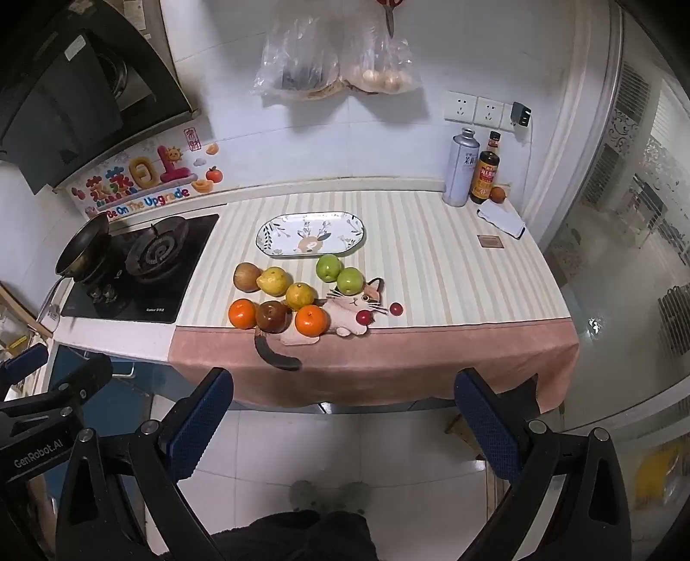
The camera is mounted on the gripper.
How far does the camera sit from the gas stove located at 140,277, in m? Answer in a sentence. The distance from the camera to the gas stove located at 140,277 is 0.66 metres.
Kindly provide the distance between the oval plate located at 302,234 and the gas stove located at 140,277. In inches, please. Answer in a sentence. The actual distance between the oval plate located at 302,234 and the gas stove located at 140,277 is close to 21 inches.
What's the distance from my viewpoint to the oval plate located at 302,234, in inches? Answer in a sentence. The estimated depth of the oval plate located at 302,234 from the camera is 27 inches.
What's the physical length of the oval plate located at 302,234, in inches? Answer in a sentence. The overall length of the oval plate located at 302,234 works out to 11 inches.
